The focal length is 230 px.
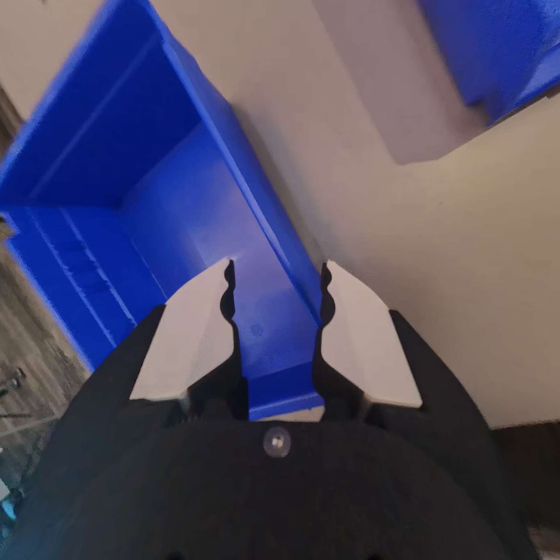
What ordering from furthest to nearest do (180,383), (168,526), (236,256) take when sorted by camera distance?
(236,256) > (180,383) > (168,526)

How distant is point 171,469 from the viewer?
0.148ft

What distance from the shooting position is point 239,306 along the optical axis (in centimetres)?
26.5

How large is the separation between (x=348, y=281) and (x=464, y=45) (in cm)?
15.0

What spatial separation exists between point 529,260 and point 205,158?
0.940 feet

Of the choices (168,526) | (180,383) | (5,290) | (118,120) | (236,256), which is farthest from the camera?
(5,290)

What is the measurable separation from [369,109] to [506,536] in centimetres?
22.8

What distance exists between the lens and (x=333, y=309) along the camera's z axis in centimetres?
9.2

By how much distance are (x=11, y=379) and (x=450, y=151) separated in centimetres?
333.7

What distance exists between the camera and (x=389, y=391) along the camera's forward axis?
0.06 meters

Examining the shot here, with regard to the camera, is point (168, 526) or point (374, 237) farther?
point (374, 237)

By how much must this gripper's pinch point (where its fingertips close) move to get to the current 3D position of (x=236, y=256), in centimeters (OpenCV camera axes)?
(-4.5, -1.5, 10.5)

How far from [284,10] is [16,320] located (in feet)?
8.86

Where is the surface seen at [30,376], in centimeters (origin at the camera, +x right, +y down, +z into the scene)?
(-213.4, 82.3, 201.1)

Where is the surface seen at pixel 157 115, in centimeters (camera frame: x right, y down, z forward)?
(-9.8, -13.2, 18.9)

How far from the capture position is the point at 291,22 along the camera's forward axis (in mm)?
182

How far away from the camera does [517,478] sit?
28.5 cm

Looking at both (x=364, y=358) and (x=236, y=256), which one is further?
(x=236, y=256)

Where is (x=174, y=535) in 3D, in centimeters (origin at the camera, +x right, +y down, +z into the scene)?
(-1.7, 4.1, 3.8)

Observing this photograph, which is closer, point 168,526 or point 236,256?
point 168,526

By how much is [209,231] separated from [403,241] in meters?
0.19

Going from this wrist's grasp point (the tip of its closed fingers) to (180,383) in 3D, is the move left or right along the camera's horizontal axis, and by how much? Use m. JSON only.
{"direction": "left", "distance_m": 0.026}

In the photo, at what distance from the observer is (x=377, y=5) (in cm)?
16.5

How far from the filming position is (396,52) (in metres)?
0.17

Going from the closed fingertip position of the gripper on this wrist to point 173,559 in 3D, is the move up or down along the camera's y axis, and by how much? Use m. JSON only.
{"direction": "down", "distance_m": 0.053}

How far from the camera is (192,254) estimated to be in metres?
0.27

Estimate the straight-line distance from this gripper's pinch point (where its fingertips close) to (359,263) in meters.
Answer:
0.10
